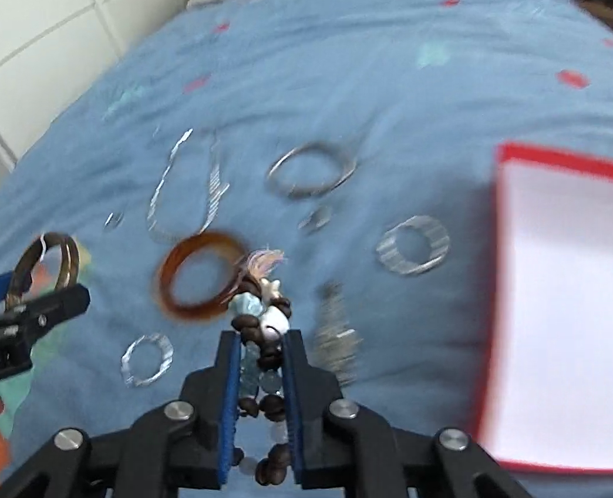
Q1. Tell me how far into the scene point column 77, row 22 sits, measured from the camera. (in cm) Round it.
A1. 99 cm

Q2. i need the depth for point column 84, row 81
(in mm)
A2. 1093 mm

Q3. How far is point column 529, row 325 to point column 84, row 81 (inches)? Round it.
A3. 59 in

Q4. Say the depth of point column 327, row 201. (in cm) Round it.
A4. 27 cm

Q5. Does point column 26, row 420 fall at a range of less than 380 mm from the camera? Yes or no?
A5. yes

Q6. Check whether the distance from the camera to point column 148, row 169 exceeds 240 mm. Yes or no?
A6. yes

